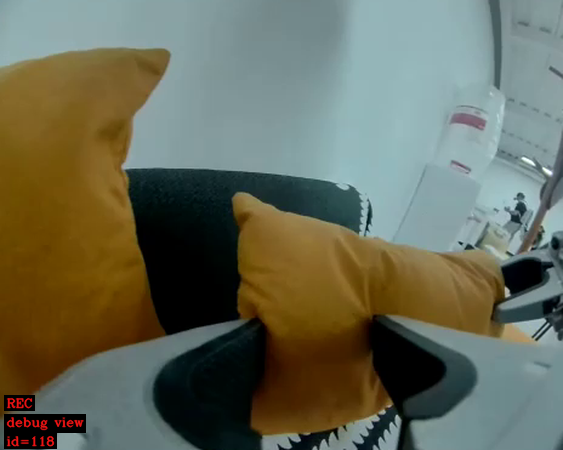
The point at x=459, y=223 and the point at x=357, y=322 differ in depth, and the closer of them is the point at x=357, y=322.
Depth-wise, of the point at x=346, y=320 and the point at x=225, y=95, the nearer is the point at x=346, y=320.
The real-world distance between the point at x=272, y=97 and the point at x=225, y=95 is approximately 7.0 cm.
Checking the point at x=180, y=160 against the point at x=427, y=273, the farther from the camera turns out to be the point at x=180, y=160.
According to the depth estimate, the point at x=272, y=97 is 24.4 cm from the camera.
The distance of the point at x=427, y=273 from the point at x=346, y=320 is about 6.5 cm.
